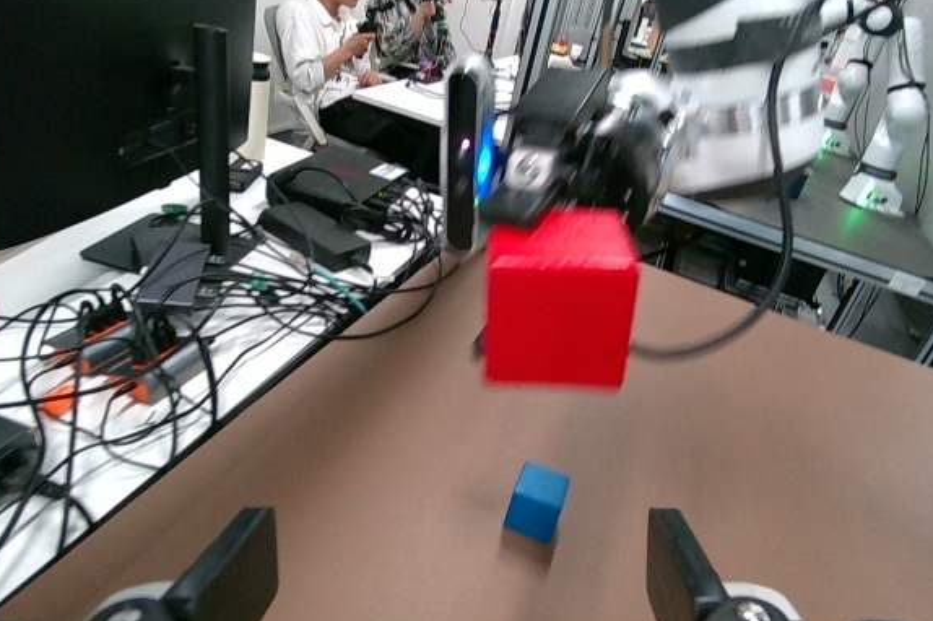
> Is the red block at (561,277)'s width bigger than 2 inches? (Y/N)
Y
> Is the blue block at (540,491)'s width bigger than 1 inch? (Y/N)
Y
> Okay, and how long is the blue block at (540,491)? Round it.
~3 inches
